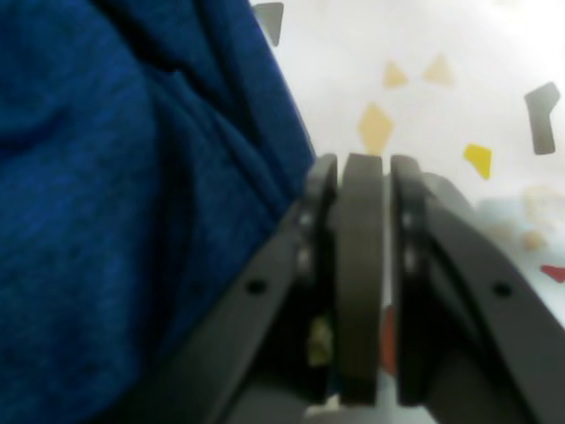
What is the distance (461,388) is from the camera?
0.254ft

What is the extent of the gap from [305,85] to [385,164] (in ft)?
0.08

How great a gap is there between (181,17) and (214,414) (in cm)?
9.8

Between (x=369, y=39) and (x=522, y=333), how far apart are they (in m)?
0.08

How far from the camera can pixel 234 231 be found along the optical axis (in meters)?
0.13

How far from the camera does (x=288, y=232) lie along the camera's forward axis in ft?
0.32

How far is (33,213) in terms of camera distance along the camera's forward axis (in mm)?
138

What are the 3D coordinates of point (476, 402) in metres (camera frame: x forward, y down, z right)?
(0.072, 0.026, 0.026)

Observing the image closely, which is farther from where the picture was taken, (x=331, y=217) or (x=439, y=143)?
(x=439, y=143)

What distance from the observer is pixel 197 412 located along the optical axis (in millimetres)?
64

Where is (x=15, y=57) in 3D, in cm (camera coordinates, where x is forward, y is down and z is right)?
(13.7, -3.3, -5.7)

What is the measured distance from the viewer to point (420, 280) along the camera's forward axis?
0.09 metres

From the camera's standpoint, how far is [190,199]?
0.13m

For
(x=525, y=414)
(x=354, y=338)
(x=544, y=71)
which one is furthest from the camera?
(x=544, y=71)

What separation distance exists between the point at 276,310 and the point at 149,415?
0.02 metres

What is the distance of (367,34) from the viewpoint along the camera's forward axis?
0.414 feet

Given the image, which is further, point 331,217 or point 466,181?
point 466,181

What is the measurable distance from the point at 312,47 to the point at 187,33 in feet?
0.09

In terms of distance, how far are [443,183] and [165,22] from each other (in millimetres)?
71

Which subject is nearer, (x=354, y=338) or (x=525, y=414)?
(x=525, y=414)

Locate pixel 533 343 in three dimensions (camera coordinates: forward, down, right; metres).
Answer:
(0.067, 0.016, 0.032)

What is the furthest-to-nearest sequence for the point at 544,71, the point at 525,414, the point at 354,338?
the point at 544,71 → the point at 354,338 → the point at 525,414

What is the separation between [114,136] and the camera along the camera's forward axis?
0.13m
